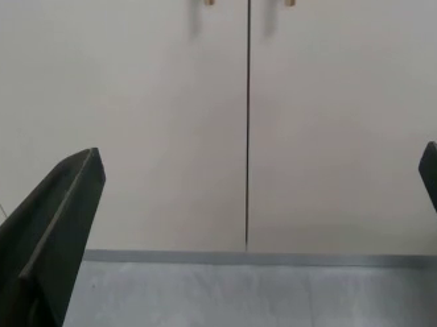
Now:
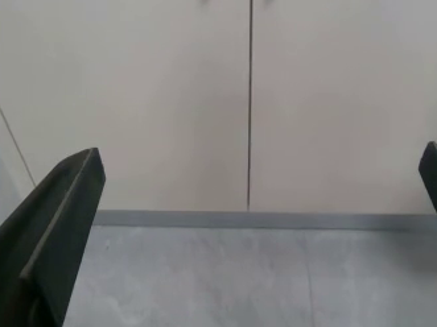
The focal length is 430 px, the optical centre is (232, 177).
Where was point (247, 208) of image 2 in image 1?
[245, 248]
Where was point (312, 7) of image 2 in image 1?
[320, 39]
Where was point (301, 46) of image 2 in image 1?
[307, 82]
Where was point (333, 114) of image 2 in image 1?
[342, 153]
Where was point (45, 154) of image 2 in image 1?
[20, 194]
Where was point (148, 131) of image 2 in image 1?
[134, 170]
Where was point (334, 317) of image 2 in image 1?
out of view
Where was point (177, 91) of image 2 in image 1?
[165, 129]
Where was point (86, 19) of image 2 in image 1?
[58, 52]
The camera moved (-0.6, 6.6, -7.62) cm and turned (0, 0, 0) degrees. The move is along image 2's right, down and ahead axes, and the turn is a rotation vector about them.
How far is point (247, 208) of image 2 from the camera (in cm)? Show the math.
Match in image 1: (245, 248)
Lens distortion: small
Corrected for the turn = (245, 248) rotated by (0, 0, 0) degrees = (245, 248)
Shift in y = 248 - 208 = 40 px
Pixels from centre = 248 - 177 = 71 px
Depth = (focal length * move down - pixels from centre * move ahead) / shift = (430 * 6.6 - 71 * (-7.62)) / 40 = (2838 - (-541.02)) / 40 = 3379.02 / 40 = 84.5 cm
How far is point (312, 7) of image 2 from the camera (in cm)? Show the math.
Match in image 1: (320, 39)
Lens distortion: small
Corrected for the turn = (320, 39) rotated by (0, 0, 0) degrees = (320, 39)
Shift in y = 39 - 7 = 32 px
Pixels from centre = 39 - 177 = -138 px
Depth = (focal length * move down - pixels from centre * move ahead) / shift = (430 * 6.6 - (-138) * (-7.62)) / 32 = (2838 - 1051.56) / 32 = 1786.44 / 32 = 55.8 cm
